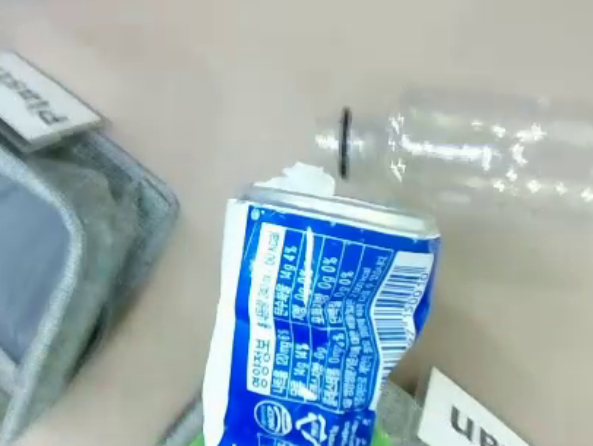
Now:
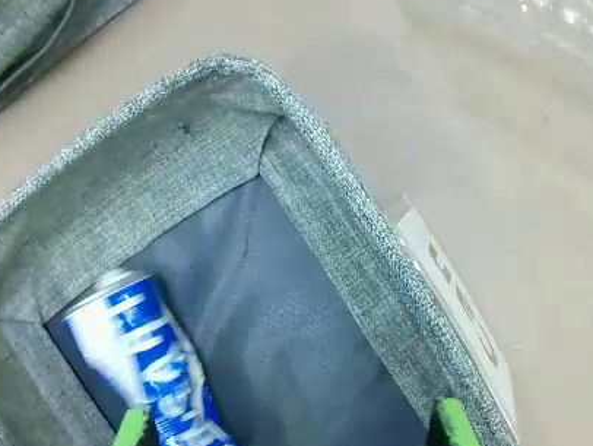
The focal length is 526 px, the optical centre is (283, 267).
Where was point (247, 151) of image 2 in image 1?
hidden
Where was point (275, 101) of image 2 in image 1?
hidden
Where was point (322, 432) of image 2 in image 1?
out of view
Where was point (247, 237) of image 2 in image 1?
hidden
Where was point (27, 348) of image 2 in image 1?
out of view
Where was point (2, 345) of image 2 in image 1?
out of view
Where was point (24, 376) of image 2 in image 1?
out of view
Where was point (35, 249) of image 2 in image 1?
out of view
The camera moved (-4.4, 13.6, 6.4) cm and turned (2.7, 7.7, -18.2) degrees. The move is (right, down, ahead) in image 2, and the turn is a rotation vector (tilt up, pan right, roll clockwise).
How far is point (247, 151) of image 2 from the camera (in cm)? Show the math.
Match in image 1: hidden, so can't triangulate
Depth ~ 27.7 cm
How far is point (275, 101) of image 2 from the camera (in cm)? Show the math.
Match in image 1: hidden, so can't triangulate
Depth ~ 22.8 cm
